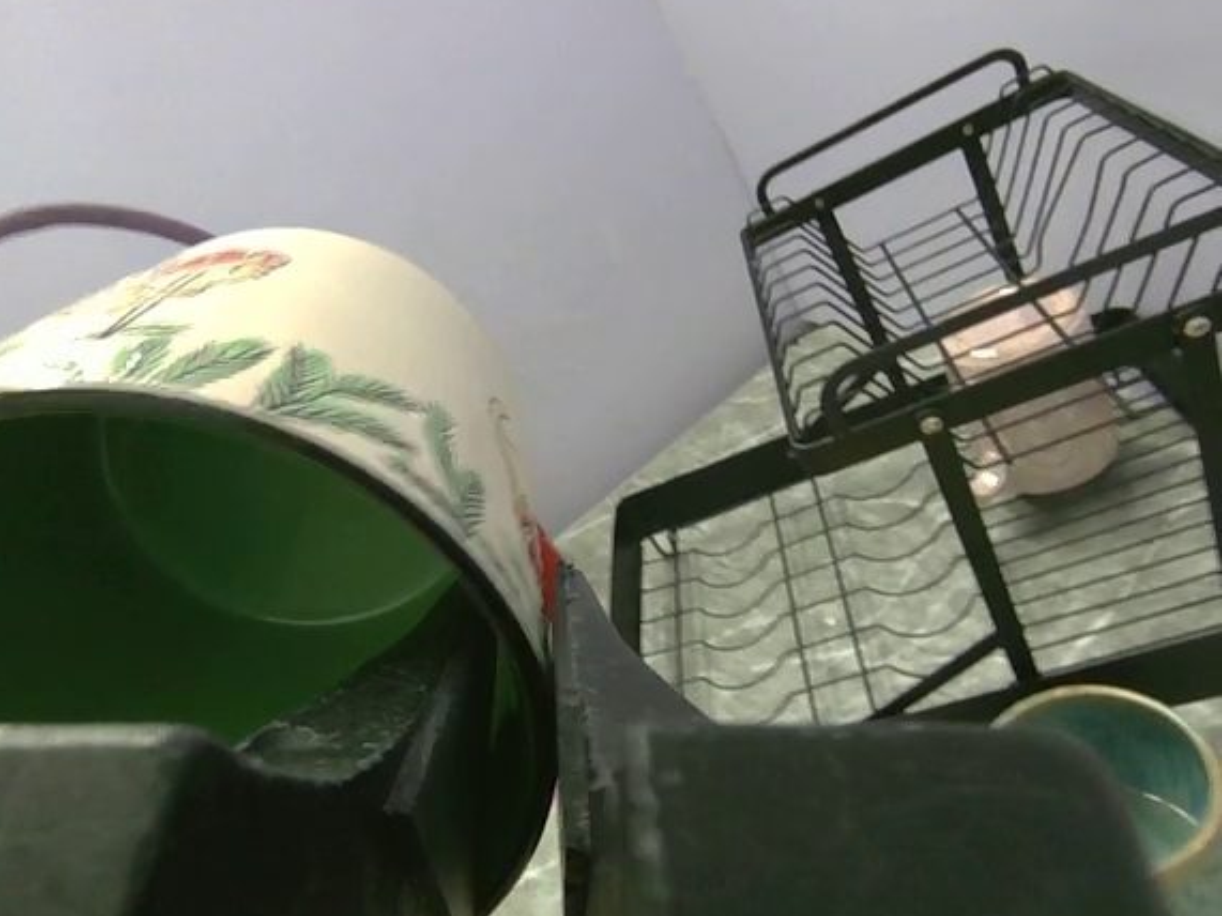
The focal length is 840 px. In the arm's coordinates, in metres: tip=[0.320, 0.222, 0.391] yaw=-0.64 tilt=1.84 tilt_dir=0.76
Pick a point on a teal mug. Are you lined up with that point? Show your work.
Teal mug: pixel (1167, 773)
Spot straight below the gripper: (523, 585)
Gap right in the picture ≈ 0.133 m
Gap up in the picture ≈ 0.133 m (measured parallel to the ground, though from here the point appears below the landing spot)
Picture right, in the arm's axes = (cos(yaw), sin(yaw)) = (cos(-0.64), sin(-0.64)) = (0.802, -0.597)
Picture up, in the arm's axes = (-sin(yaw), cos(yaw)) = (0.597, 0.802)
Move = gap right × picture right + gap up × picture up = 0.133 × (0.802, -0.597) + 0.133 × (0.597, 0.802) = (0.186, 0.027) m
New position = tip + move = (0.320, 0.222) + (0.186, 0.027) = (0.506, 0.249) m
Length of the move = √(0.186² + 0.027²) = 0.188 m
Lined up (within 0.02 m)? 0.188 ≥ 0.02, so no
